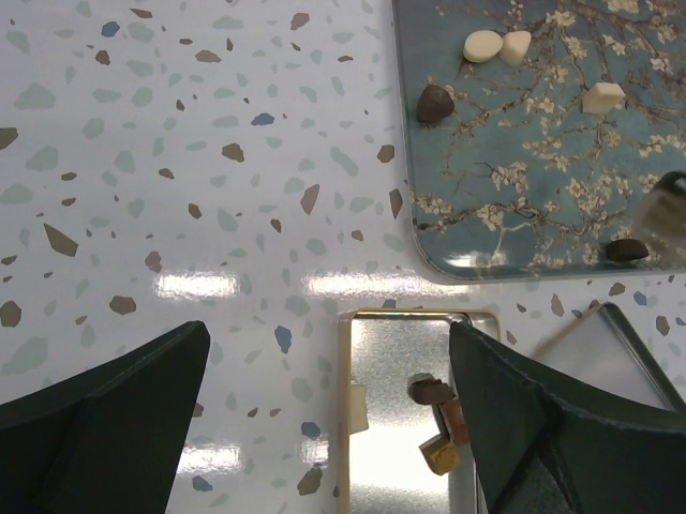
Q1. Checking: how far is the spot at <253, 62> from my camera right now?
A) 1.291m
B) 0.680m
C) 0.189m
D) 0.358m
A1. D) 0.358m

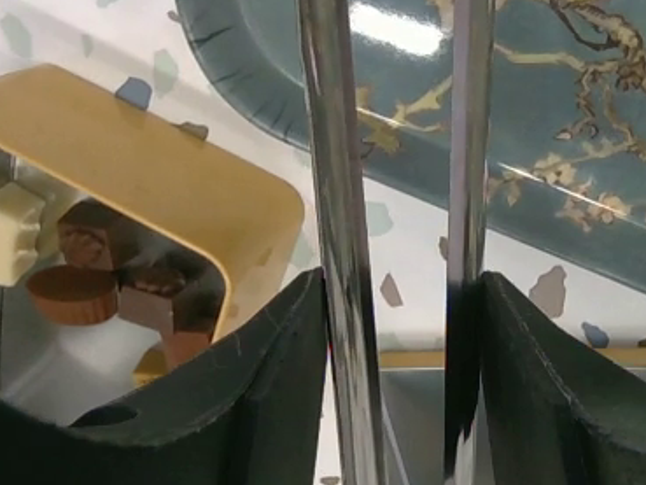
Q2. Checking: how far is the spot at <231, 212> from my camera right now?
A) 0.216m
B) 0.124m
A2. A) 0.216m

